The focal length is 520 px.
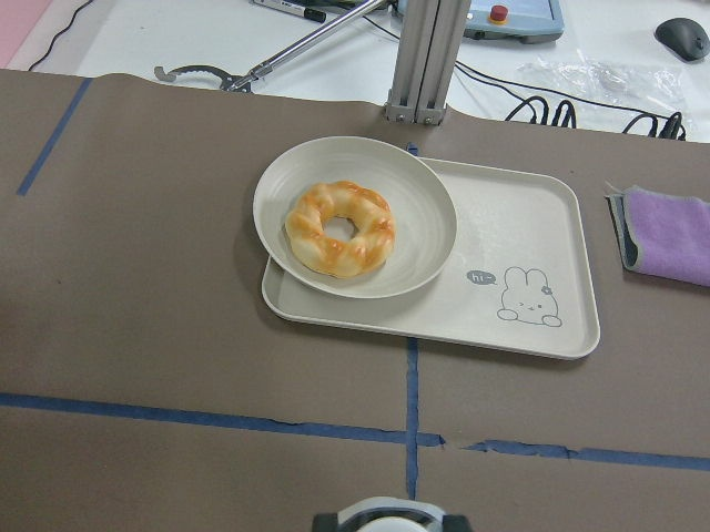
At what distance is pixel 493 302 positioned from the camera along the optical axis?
48.7 centimetres

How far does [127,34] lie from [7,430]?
70.5 cm

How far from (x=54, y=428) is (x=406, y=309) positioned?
29.9 cm

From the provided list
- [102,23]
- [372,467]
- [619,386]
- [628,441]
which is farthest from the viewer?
[102,23]

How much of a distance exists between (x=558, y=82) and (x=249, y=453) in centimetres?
78.7

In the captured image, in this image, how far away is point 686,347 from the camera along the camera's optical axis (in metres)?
0.477

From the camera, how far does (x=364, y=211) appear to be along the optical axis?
493 mm

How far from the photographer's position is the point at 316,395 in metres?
0.423

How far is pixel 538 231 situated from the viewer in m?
0.541

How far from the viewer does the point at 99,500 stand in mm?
366

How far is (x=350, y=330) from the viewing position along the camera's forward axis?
18.06 inches

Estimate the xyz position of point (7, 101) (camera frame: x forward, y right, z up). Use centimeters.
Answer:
(59.3, -40.2, 19.4)

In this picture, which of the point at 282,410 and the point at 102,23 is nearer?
the point at 282,410

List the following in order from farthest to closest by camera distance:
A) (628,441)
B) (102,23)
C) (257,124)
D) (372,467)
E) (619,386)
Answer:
(102,23)
(257,124)
(619,386)
(628,441)
(372,467)

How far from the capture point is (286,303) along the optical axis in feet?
1.528

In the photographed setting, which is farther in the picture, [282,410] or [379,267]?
[379,267]

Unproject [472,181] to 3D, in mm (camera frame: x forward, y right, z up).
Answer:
(575, 130, 98)

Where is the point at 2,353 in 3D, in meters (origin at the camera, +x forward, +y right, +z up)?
(0.422, -0.289, -0.069)

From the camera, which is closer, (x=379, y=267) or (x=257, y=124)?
(x=379, y=267)

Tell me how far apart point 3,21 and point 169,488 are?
77.2cm

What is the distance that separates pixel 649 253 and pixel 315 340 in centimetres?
34.0

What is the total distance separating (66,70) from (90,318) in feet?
1.769

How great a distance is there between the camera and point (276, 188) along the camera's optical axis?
1.672ft
